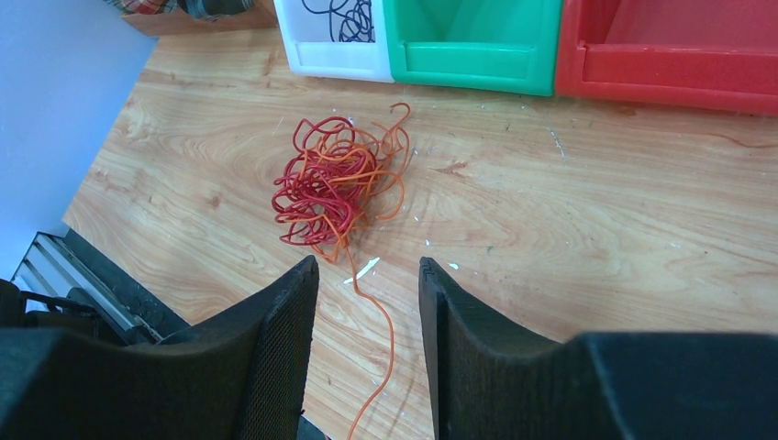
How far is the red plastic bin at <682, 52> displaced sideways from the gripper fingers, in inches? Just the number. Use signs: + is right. 5.9
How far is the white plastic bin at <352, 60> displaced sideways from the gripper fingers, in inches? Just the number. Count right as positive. -0.8
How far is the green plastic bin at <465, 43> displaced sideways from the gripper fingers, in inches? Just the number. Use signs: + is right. 2.3
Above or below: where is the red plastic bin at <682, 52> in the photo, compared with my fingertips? Above.
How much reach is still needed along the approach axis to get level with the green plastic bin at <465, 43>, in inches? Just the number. 6.8
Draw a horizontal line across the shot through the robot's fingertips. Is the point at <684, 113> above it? Yes.
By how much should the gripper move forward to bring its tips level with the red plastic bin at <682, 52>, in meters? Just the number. 0.103
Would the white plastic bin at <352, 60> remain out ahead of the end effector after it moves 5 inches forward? Yes.
